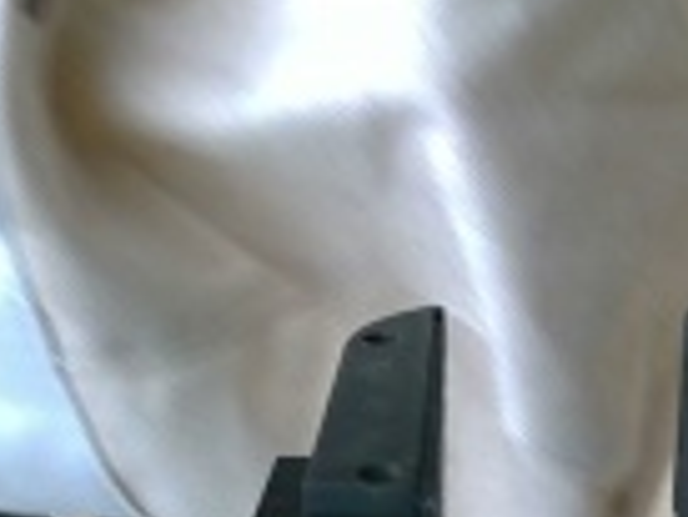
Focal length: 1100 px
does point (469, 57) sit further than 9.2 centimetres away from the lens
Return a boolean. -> true
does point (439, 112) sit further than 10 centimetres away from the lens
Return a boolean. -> true
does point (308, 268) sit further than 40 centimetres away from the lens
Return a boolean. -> false
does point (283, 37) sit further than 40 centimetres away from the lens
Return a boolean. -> false
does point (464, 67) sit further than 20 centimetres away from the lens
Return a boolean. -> false
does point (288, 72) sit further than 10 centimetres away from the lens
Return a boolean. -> true
